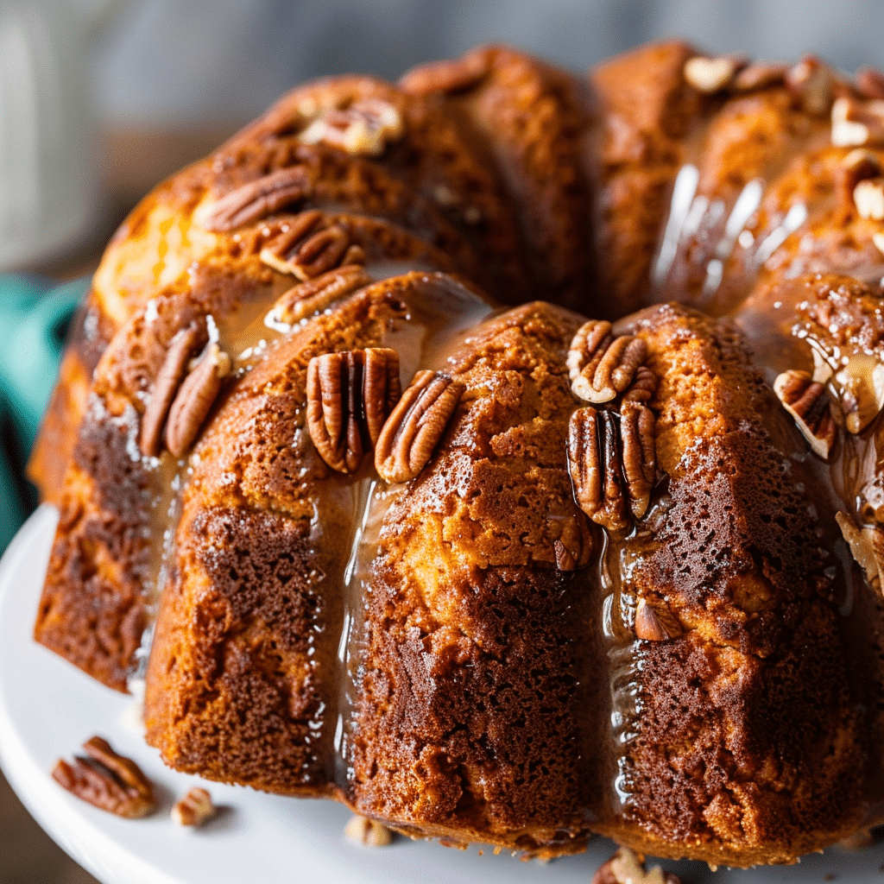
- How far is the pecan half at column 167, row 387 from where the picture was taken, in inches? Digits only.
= 15.1
